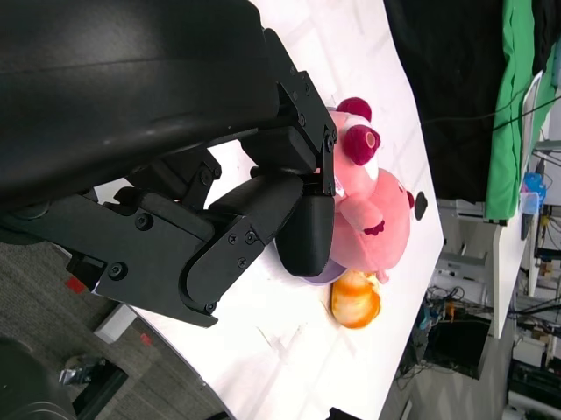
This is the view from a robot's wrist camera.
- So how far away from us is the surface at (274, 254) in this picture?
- I'd say 38.7 centimetres.
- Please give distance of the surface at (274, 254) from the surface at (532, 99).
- Approximately 101.7 centimetres.
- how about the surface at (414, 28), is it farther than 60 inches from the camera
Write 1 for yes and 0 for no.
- 0
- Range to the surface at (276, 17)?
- I'd say 35.3 centimetres.
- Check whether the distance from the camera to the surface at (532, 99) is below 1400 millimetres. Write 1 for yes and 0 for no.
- 1
